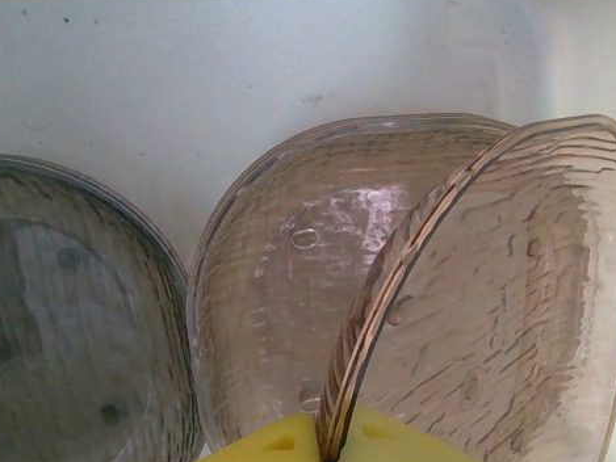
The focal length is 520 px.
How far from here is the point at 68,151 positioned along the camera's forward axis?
0.178 meters

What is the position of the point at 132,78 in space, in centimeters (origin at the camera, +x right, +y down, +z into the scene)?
(-5.8, -5.1, 17.4)

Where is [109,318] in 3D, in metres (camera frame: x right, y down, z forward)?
(-0.075, 0.033, 0.197)

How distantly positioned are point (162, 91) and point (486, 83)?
0.381 feet

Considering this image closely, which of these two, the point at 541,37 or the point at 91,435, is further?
the point at 91,435

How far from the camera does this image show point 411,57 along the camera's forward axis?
0.184m

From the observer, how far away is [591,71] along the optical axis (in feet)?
0.633

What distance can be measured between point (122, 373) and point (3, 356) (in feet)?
0.141

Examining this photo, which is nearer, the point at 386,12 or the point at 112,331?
the point at 386,12

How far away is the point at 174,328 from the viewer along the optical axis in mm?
195

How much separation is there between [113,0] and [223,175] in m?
0.065

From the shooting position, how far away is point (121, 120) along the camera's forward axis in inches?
6.99

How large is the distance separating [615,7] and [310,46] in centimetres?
11.5

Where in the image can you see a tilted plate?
[507, 297]

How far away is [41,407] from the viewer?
8.00 inches

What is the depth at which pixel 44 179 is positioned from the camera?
17.0cm

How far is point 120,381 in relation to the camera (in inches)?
8.04

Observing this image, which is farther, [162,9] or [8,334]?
[8,334]
